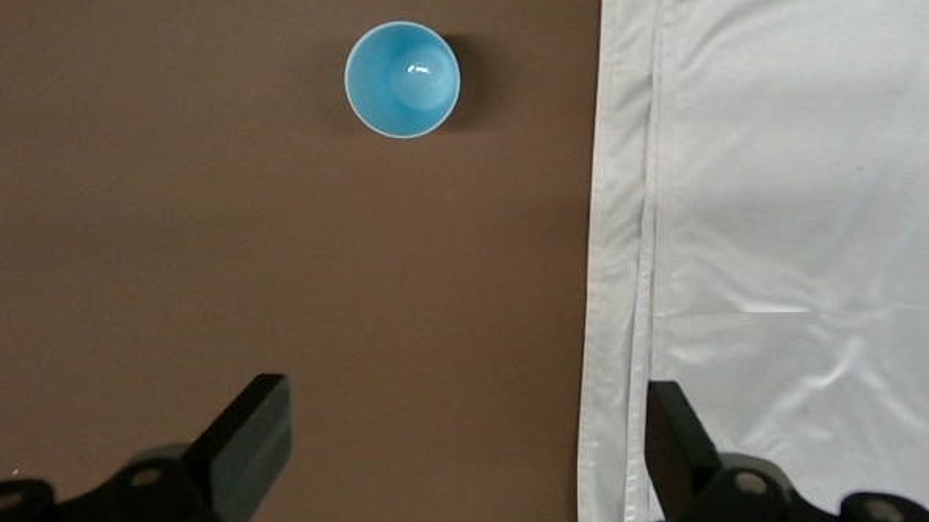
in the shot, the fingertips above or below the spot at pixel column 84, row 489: above
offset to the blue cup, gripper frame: left 7.2 cm; up 11.9 cm; forward 32.6 cm
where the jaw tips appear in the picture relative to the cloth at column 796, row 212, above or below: below
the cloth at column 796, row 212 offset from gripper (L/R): right 24.4 cm
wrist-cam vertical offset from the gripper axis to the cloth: up 0.7 cm
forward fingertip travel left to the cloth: 32.8 cm
